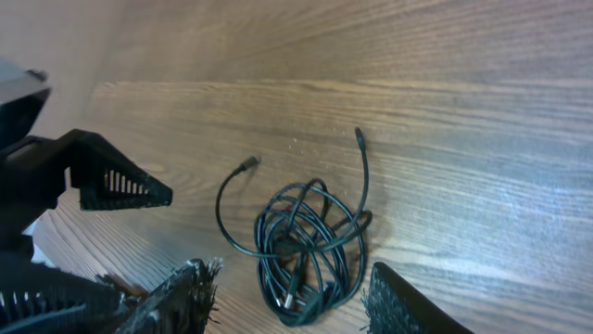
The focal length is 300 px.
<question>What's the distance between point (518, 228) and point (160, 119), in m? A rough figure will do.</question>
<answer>The vector from point (518, 228) to point (160, 119) has a length of 0.57 meters.</answer>
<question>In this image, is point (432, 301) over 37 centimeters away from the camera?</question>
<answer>no</answer>
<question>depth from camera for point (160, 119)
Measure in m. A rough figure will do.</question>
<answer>Looking through the camera, point (160, 119) is about 0.57 meters away.</answer>
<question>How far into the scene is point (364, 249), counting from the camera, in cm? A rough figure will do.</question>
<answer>In this image, the depth of point (364, 249) is roughly 29 centimeters.</answer>
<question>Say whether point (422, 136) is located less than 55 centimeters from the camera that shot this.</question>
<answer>yes</answer>
